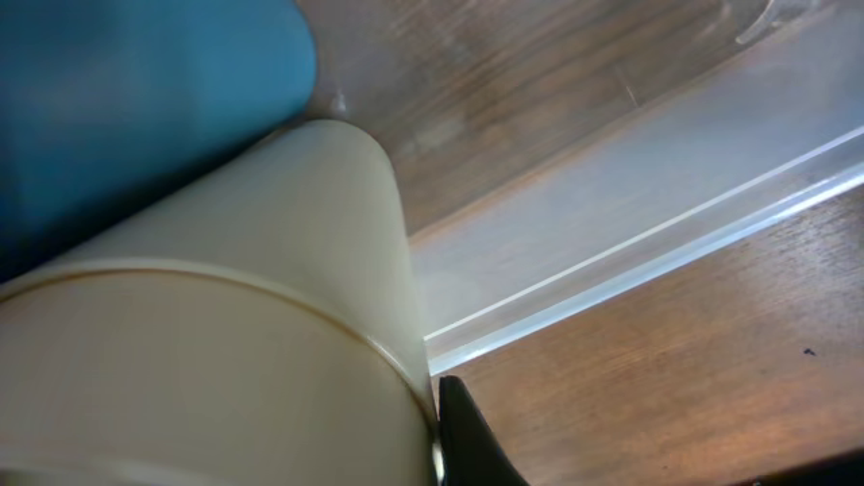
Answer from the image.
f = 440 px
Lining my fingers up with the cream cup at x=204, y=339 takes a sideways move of 3.2 centimeters to the left.
